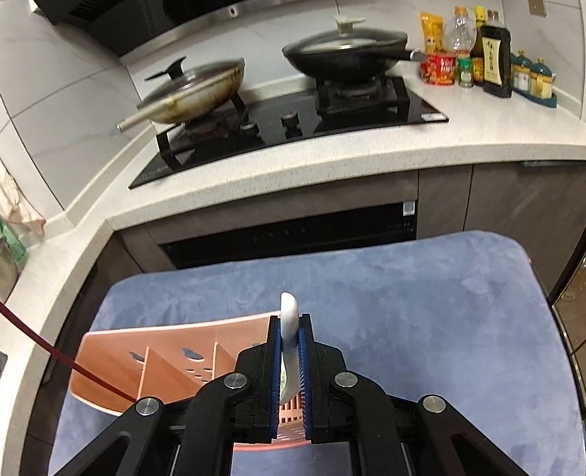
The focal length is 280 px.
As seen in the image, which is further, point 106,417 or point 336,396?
point 106,417

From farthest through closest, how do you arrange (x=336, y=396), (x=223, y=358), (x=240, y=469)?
1. (x=240, y=469)
2. (x=223, y=358)
3. (x=336, y=396)

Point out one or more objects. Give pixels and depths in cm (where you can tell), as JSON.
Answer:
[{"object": "blue mat", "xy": [426, 314], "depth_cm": 28.2}, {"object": "red chopstick", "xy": [15, 321]}, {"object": "white ceramic spoon", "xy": [290, 318]}]

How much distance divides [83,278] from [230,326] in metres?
0.496

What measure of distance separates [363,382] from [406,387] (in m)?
0.214

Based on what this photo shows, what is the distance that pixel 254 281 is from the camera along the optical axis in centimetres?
38.2

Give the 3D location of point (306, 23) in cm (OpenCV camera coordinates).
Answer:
(4.6, -71.2, 74.4)

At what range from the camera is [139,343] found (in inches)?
7.43

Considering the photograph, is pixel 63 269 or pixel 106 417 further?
pixel 63 269

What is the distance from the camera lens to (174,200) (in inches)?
20.80

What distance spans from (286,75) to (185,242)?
669 mm

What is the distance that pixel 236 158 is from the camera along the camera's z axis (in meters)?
0.570

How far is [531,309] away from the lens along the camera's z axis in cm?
23.9

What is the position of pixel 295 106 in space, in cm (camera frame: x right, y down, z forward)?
(0.9, -37.2, 74.1)

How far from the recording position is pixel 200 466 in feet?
0.127

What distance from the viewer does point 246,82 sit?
89.7 cm

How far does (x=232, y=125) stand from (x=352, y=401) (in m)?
0.753

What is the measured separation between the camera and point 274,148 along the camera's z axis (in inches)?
21.86
